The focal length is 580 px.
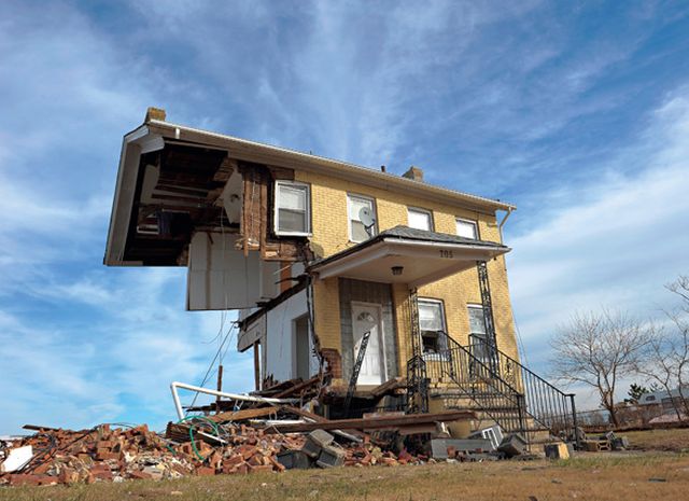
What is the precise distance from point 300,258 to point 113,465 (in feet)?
25.8

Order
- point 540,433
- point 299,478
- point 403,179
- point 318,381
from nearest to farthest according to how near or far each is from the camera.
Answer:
point 299,478 → point 540,433 → point 318,381 → point 403,179

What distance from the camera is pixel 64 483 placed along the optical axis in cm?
700

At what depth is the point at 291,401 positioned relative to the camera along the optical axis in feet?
45.8

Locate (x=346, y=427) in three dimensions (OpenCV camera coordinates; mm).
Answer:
(30, 3245, 10672)

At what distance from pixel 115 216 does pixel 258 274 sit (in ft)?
15.8

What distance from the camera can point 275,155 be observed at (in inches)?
595

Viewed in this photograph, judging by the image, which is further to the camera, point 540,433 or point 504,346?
point 504,346

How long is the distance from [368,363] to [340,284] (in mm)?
2193

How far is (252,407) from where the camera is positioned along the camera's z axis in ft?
45.1

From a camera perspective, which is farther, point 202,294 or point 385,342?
point 202,294

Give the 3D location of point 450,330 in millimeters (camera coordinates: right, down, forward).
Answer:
(3107, 2334, 17016)

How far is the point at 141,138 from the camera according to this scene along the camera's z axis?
1445cm

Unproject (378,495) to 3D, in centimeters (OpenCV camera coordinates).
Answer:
(32, 228, 541)

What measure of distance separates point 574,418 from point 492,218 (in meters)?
9.45

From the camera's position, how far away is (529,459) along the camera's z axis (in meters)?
9.27

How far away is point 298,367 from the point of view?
54.2 feet

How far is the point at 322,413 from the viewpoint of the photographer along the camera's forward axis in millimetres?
13719

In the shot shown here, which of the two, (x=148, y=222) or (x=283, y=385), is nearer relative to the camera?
(x=283, y=385)

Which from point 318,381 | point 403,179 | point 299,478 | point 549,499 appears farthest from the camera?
point 403,179

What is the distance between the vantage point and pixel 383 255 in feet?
43.2

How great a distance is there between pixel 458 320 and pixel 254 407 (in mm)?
6774

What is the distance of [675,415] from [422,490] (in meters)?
21.7
